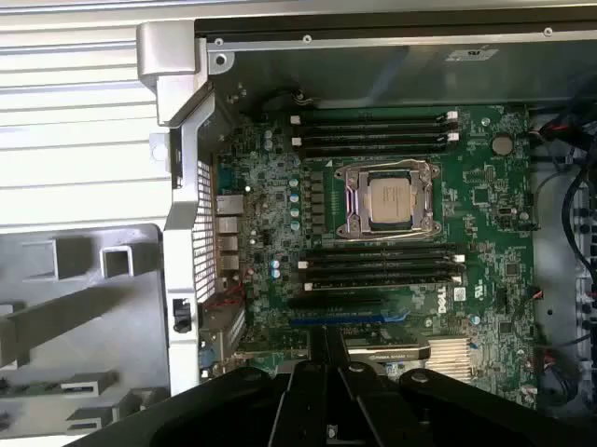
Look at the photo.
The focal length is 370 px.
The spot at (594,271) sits 342 millimeters from the camera.
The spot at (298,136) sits 344 millimeters from the camera.
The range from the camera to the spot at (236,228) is 332 millimeters.
